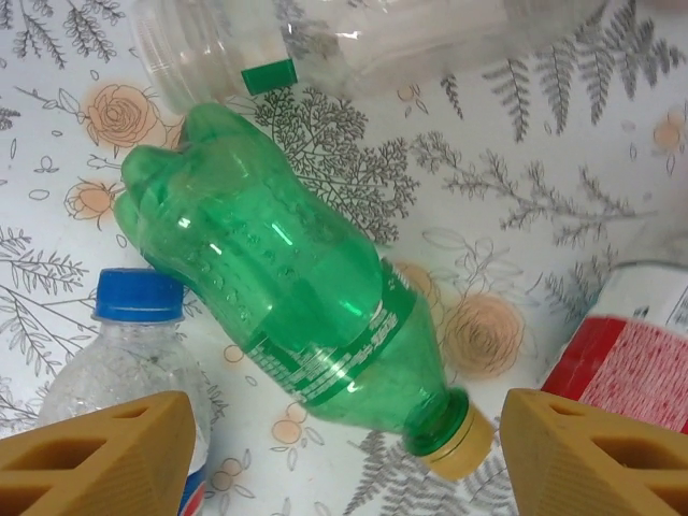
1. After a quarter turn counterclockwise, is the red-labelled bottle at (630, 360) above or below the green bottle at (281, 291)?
Above
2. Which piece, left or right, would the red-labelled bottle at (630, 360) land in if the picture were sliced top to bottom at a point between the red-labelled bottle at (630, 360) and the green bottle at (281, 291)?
Right
